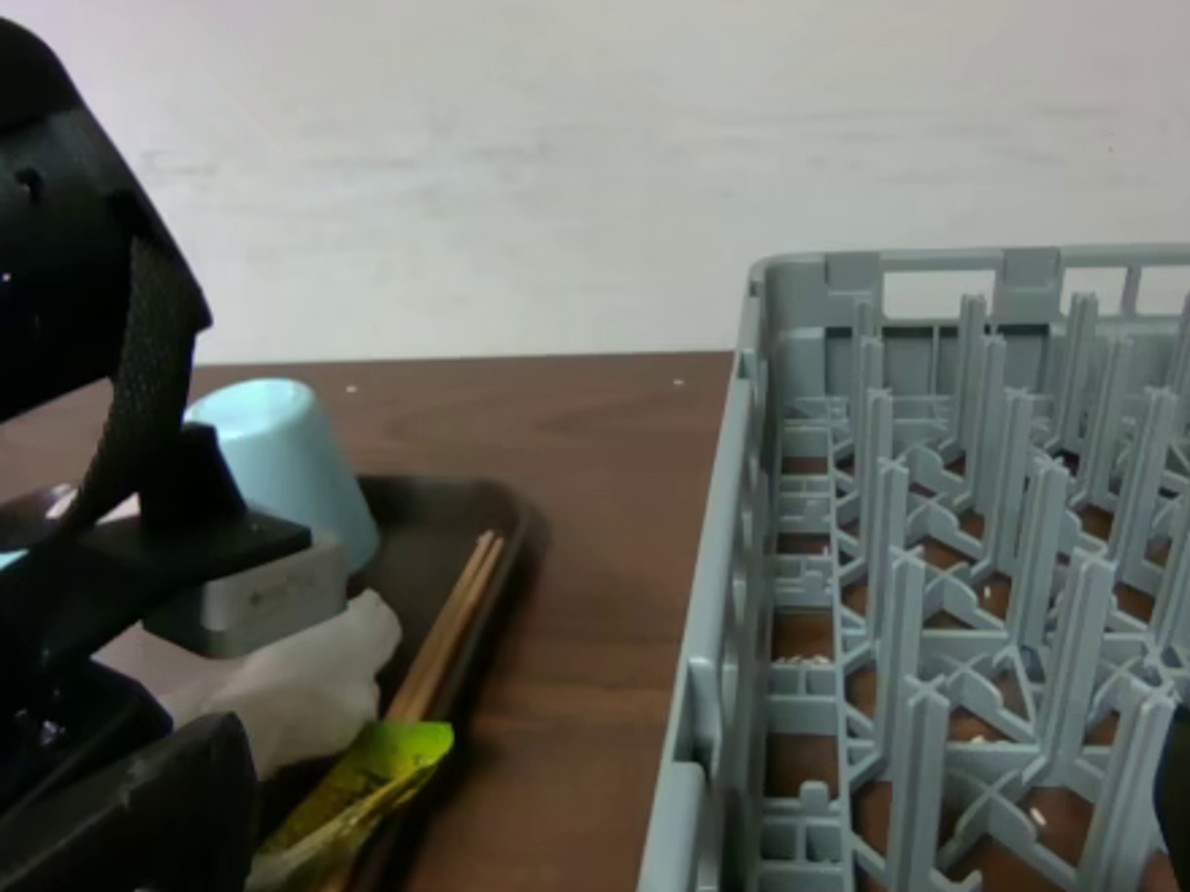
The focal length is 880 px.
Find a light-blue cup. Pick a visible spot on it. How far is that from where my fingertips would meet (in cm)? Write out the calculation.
Where the fingertips would meet: at (709, 786), depth ≈ 9.5 cm
Light-blue cup: at (266, 414), depth ≈ 37.2 cm
Ahead = object depth - fingertip depth = 37.2 - 9.5 = 27.7 cm
Right of the fingertips ≈ -18.9 cm
Down from the fingertips ≈ -5.6 cm
Straight-line distance = sqrt(ahead^2 + right^2 + down^2) = sqrt(27.7^2 + (-18.9)^2 + (-5.6)^2) = 34.0 cm
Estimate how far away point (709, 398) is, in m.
0.554
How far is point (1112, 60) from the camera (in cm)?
51.1
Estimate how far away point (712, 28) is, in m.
0.519
